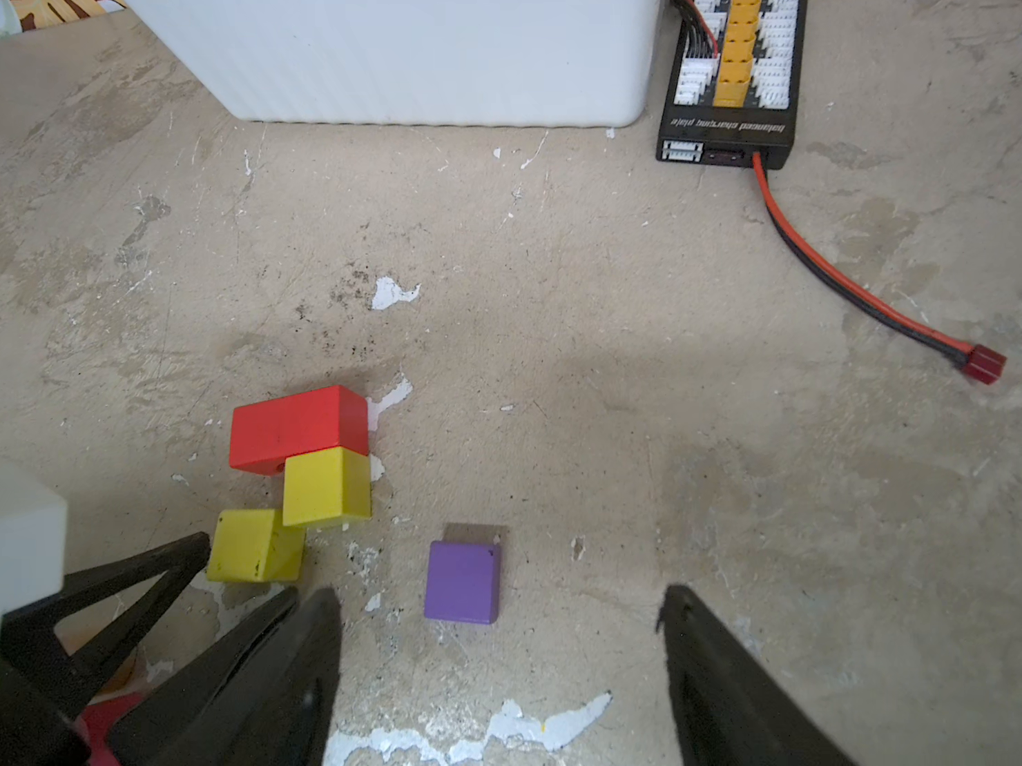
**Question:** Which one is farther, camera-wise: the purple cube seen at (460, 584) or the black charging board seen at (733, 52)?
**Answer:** The black charging board.

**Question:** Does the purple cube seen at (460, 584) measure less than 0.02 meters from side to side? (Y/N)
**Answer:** N.

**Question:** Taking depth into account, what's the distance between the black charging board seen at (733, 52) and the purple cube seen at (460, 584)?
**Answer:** Around 29 centimeters.

